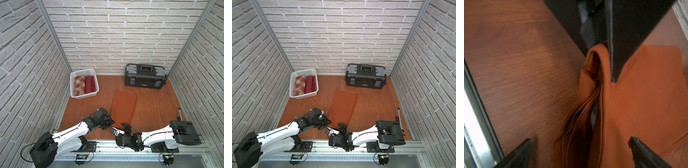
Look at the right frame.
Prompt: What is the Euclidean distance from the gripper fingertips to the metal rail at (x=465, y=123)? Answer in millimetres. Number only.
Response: 104

